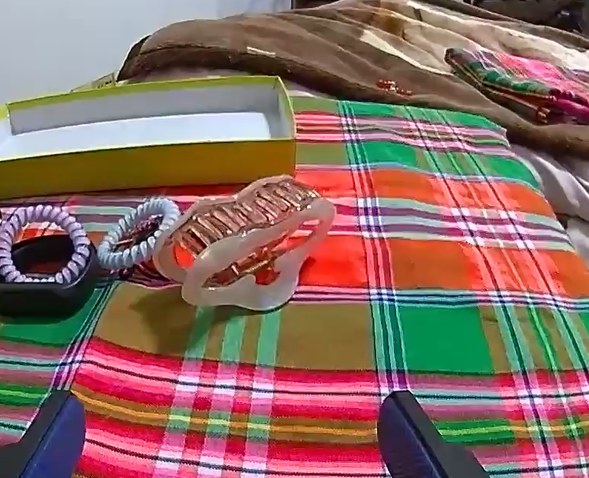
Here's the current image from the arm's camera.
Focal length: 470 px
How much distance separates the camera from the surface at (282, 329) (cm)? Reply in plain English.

The camera is 21.4 cm from the surface at (282, 329).

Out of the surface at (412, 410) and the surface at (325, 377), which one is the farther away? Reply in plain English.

I think the surface at (325, 377).

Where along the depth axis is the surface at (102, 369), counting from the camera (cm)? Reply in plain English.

The surface at (102, 369) sits about 18.2 cm away.

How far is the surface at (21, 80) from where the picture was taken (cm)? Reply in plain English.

Depth: 101.8 cm.

